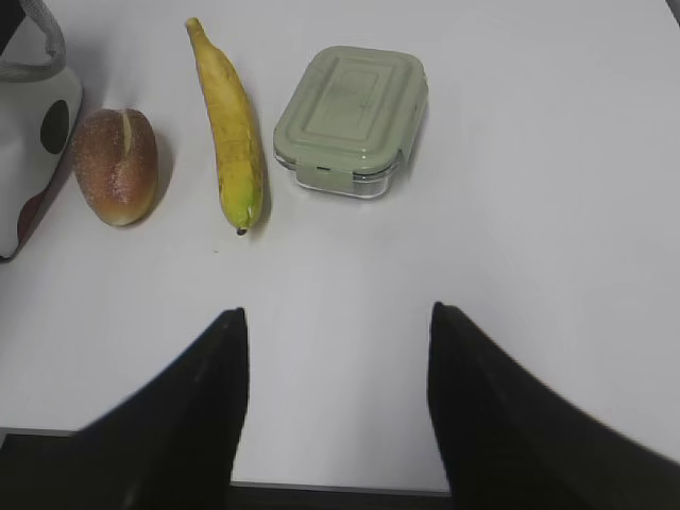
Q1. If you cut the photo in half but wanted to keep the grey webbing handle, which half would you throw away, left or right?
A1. right

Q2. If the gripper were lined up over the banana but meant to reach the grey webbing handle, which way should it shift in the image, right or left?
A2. left

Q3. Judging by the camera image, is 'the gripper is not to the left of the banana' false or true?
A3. true

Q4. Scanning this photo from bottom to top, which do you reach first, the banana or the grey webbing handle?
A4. the banana

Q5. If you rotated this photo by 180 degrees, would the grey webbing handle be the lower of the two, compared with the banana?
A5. yes

